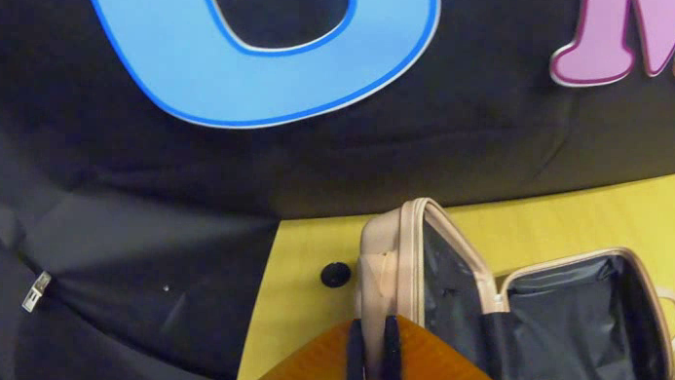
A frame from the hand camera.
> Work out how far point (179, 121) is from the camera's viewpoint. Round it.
0.32 m
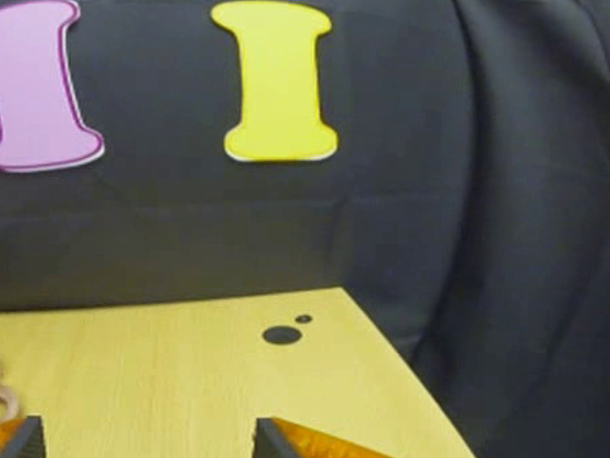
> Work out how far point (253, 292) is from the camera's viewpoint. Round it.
0.68 m
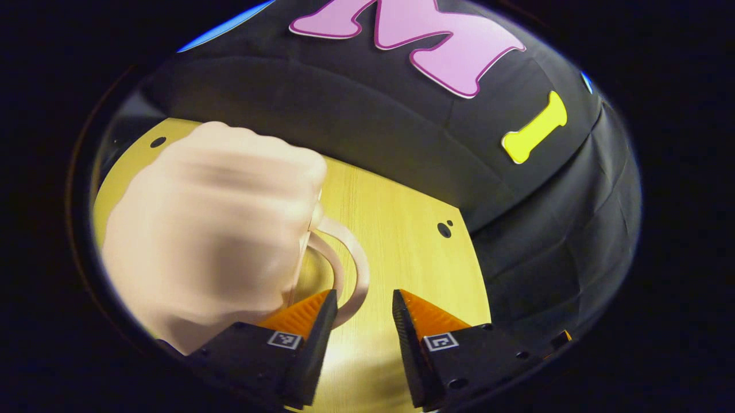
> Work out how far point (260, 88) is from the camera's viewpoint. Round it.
0.21 m
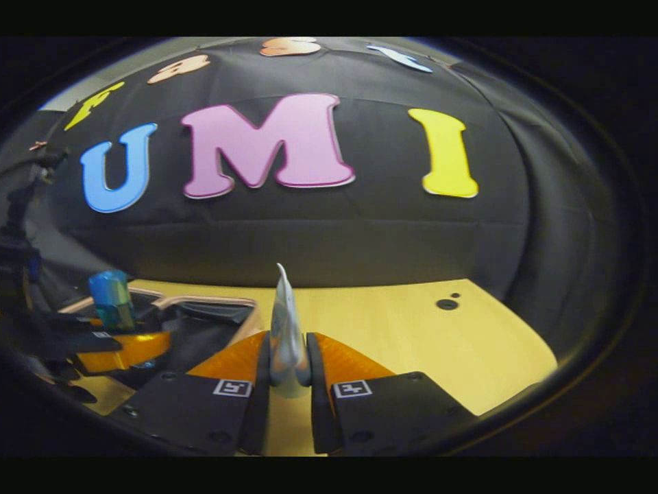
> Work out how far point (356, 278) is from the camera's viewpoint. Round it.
0.52 m
